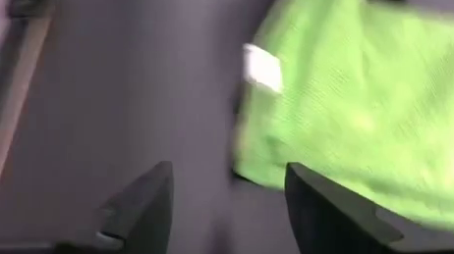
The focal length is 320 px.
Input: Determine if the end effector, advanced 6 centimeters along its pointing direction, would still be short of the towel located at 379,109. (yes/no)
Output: yes
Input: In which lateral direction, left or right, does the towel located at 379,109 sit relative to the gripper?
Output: Right!
